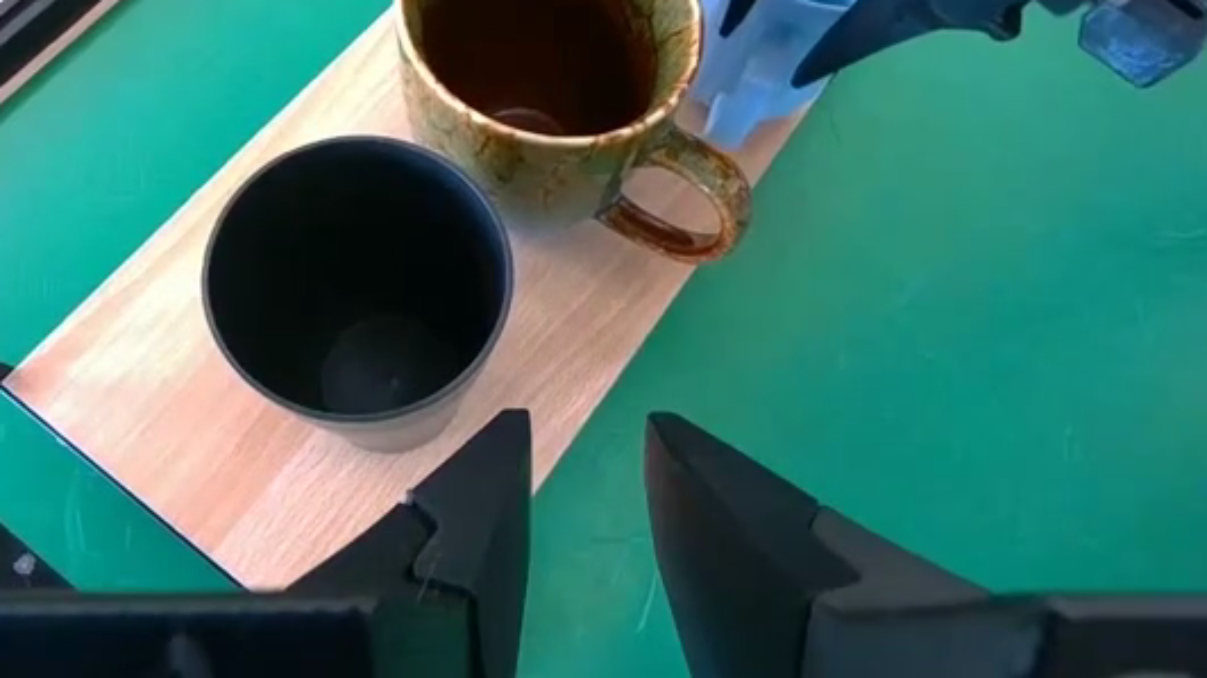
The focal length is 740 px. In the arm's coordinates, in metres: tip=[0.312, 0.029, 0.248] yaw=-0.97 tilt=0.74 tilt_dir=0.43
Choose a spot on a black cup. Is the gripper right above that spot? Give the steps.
Black cup: pixel (359, 261)
Where the gripper would land: (464, 553)
Offset right in the picture ~ -0.049 m
Offset up in the picture ~ 0.092 m
Picture right, in the arm's axes = (cos(yaw), sin(yaw)) = (cos(-0.97), sin(-0.97)) = (0.565, -0.825)
Picture up, in the arm's axes = (-sin(yaw), cos(yaw)) = (0.825, 0.565)
Move = offset right * picture right + offset up * picture up = -0.049 * (0.565, -0.825) + 0.092 * (0.825, 0.565) = (0.048, 0.092) m
New position = tip + move = (0.312, 0.029) + (0.048, 0.092) = (0.360, 0.121) m
Length of the move = sqrt(0.048**2 + 0.092**2) = 0.104 m
Lined up (within 0.02 m)? 0.104 >= 0.02, so no
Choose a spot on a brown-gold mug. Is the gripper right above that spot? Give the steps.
Brown-gold mug: pixel (550, 12)
Where the gripper would land: (464, 553)
Offset right in the picture ~ 0.017 m
Offset up in the picture ~ 0.193 m
Picture right, in the arm's axes = (cos(yaw), sin(yaw)) = (cos(-0.97), sin(-0.97)) = (0.565, -0.825)
Picture up, in the arm's axes = (-sin(yaw), cos(yaw)) = (0.825, 0.565)
Move = offset right * picture right + offset up * picture up = 0.017 * (0.565, -0.825) + 0.193 * (0.825, 0.565) = (0.169, 0.095) m
New position = tip + move = (0.312, 0.029) + (0.169, 0.095) = (0.481, 0.124) m
Length of the move = sqrt(0.169**2 + 0.095**2) = 0.194 m
Lined up (within 0.02 m)? 0.194 >= 0.02, so no
